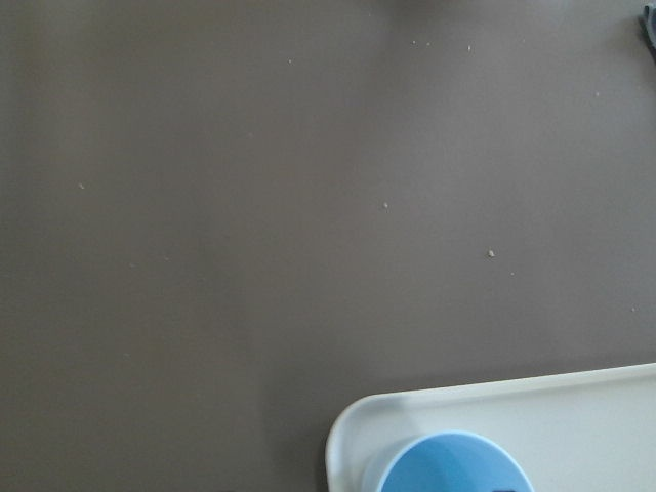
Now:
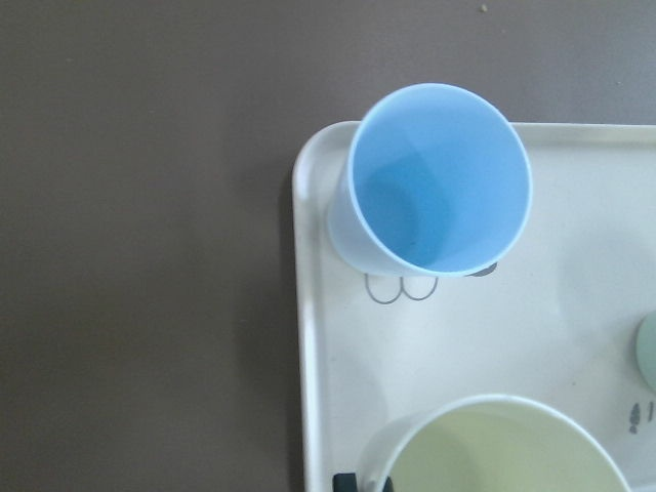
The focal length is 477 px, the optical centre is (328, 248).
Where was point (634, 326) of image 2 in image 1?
out of view
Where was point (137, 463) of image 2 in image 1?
out of view
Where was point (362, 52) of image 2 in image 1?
[387, 318]
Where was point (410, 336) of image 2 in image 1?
out of view
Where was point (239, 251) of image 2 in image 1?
out of view
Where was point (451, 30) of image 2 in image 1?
[468, 285]
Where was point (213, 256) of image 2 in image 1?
out of view
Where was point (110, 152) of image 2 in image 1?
[168, 439]
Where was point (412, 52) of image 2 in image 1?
[433, 312]
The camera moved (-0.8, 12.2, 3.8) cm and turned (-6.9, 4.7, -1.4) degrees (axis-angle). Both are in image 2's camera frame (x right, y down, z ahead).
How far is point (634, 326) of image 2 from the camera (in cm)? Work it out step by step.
Match in image 1: out of view, so can't triangulate
Depth ≈ 28.1 cm
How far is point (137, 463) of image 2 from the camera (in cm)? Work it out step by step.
Match in image 1: out of view, so can't triangulate
Depth ≈ 21.6 cm
